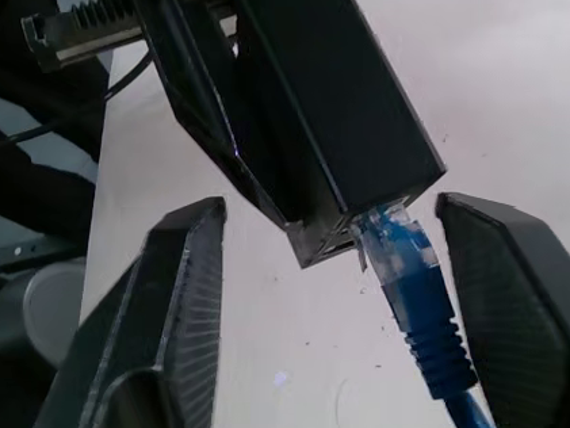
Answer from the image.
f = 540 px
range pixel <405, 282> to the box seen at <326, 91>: 36 millimetres.
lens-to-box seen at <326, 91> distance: 95 millimetres.
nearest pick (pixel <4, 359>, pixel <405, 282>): Pixel <405, 282>.
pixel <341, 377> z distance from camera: 193 millimetres.
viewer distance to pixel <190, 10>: 116 millimetres.
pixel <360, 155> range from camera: 92 millimetres.
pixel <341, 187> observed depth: 90 millimetres.
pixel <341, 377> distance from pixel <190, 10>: 135 millimetres.
